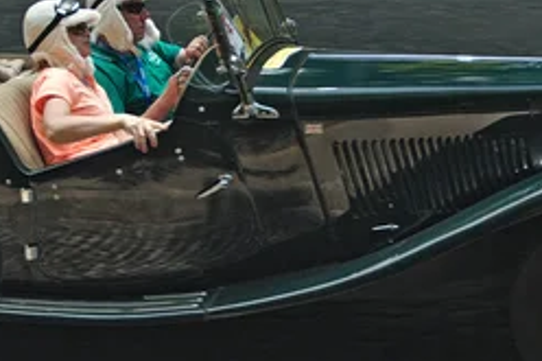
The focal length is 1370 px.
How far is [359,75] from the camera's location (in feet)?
17.4

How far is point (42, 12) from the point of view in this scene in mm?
5468

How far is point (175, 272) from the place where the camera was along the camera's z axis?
17.0ft

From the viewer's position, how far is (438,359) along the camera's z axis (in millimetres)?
5349

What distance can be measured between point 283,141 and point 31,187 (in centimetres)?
98

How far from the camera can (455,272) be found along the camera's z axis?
487cm

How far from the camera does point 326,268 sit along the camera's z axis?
5055mm

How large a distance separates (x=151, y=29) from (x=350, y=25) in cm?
847

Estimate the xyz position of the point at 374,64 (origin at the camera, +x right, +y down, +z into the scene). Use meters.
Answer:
(0.41, -0.46, 5.46)

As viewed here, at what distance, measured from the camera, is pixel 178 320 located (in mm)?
4999

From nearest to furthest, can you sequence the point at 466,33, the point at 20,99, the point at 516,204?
the point at 516,204
the point at 20,99
the point at 466,33

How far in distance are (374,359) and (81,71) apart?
1615 millimetres

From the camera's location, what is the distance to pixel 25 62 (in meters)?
6.18

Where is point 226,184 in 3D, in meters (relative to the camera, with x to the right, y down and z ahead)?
(-0.17, 0.02, 5.06)

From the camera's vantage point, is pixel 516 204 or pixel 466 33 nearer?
pixel 516 204

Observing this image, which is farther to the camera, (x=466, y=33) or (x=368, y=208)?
(x=466, y=33)

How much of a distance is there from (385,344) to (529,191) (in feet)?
3.63

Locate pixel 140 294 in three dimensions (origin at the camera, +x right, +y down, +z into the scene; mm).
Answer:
(-496, 433, 5251)

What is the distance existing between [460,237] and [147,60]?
200 cm

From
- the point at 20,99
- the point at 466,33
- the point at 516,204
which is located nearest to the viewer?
the point at 516,204

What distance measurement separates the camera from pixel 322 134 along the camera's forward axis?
5.03 m

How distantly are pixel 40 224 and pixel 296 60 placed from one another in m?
1.24

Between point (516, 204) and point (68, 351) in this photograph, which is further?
point (68, 351)
